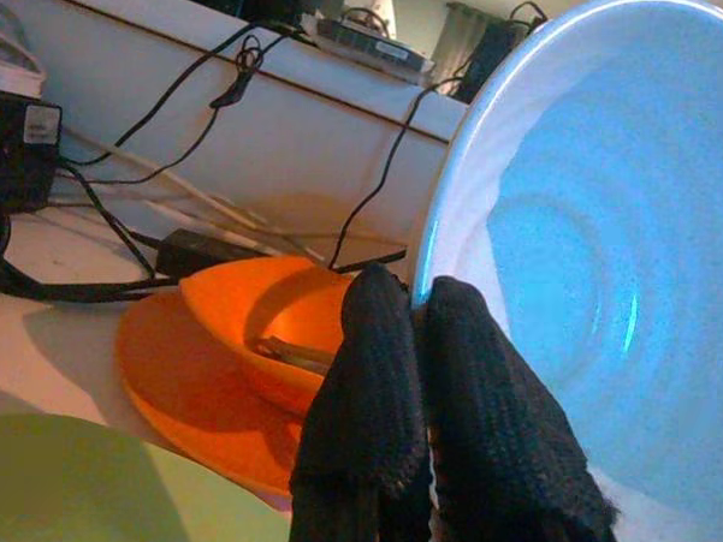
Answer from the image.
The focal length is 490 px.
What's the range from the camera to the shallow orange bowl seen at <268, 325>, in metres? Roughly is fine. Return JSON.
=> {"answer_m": 0.37}
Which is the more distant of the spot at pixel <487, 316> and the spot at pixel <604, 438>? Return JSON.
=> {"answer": "spot at pixel <604, 438>"}
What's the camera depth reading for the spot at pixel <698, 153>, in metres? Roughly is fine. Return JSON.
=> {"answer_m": 0.15}
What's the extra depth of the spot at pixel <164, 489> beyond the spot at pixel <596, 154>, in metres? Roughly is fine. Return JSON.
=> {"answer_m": 0.07}
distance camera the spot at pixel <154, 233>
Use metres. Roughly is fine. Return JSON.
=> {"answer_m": 0.49}
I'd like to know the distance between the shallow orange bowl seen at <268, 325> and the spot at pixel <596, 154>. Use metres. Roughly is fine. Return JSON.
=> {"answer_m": 0.28}
